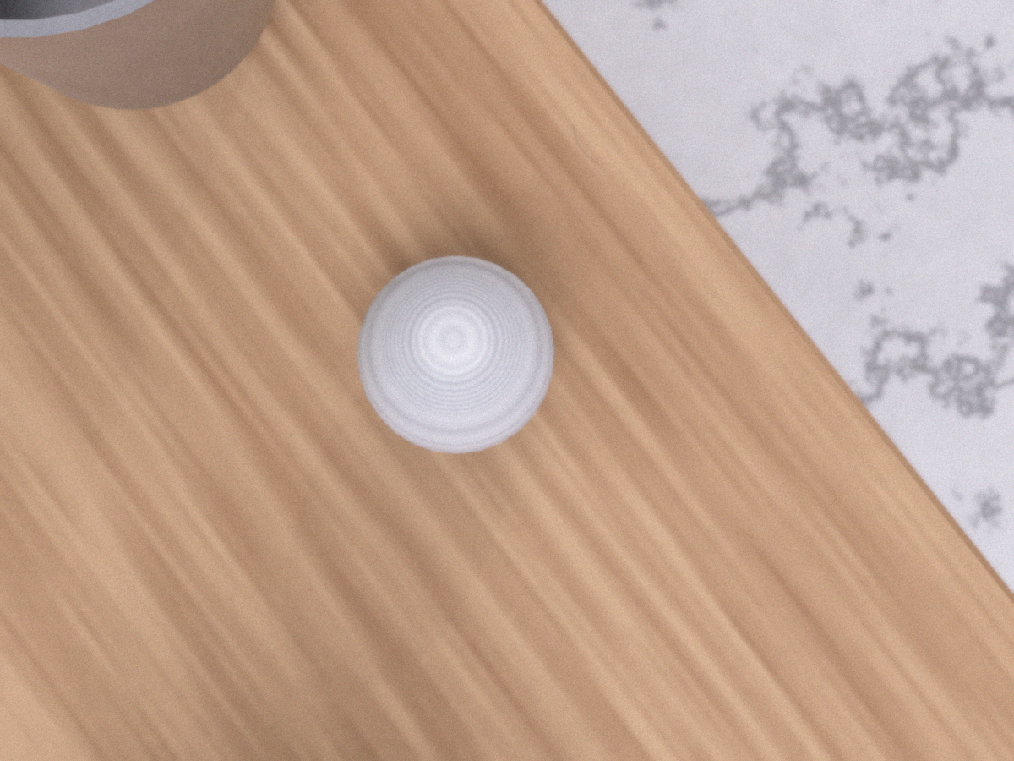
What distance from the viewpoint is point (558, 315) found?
37.0cm

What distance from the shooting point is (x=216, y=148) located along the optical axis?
0.375 meters

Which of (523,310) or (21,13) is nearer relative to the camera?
(523,310)

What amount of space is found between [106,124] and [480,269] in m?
0.096

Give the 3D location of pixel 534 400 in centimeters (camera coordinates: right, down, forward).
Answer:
(0.5, 0.4, 34.0)

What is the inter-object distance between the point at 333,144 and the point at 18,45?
9.2 cm

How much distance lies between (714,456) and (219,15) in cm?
13.6

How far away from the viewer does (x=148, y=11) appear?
0.292 meters

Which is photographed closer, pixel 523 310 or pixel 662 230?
pixel 523 310

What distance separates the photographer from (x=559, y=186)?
1.225 ft

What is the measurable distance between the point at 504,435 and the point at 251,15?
3.94 inches

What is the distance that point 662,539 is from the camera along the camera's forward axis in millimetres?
363

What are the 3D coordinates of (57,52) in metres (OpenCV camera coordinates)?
(-0.079, -0.057, 0.301)

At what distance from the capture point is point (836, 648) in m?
0.360

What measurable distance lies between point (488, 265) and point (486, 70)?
0.187ft

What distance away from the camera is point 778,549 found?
363mm

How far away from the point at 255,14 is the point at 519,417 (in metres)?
0.100

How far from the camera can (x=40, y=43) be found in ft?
0.960

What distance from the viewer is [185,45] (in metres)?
0.328

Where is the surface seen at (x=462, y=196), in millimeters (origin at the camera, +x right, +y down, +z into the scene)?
(-10, -40, 373)
